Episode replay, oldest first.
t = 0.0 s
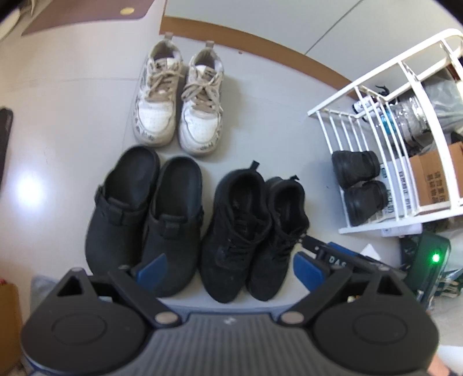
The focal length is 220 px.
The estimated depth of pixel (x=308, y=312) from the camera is 2.6 inches.
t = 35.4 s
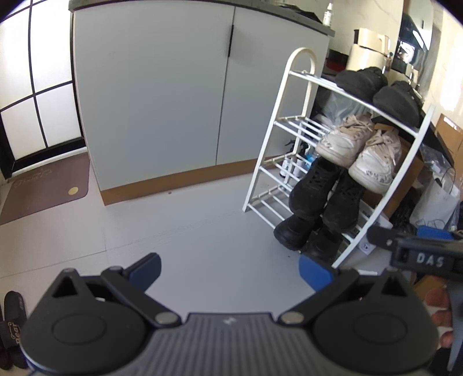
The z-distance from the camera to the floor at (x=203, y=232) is 30.3 inches.
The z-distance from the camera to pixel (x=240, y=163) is 39.0 inches.
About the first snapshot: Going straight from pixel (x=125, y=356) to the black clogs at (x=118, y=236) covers 13.7 inches.
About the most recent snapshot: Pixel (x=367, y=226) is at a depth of 19.0 inches.
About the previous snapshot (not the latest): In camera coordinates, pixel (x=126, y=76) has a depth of 18.4 inches.
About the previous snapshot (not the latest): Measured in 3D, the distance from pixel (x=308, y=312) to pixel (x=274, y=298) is 19.5 inches.
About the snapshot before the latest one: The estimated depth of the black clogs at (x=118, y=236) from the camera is 13.5 inches.
